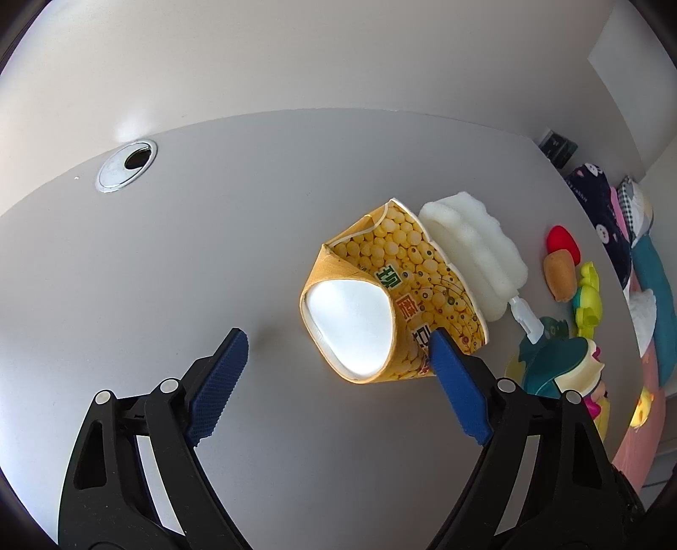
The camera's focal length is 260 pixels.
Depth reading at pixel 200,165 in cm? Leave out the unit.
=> 16.5
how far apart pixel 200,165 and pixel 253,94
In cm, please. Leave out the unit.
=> 8.4
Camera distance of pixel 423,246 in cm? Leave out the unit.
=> 13.0
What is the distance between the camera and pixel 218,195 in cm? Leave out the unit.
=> 15.6
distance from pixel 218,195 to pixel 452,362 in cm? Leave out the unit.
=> 16.4
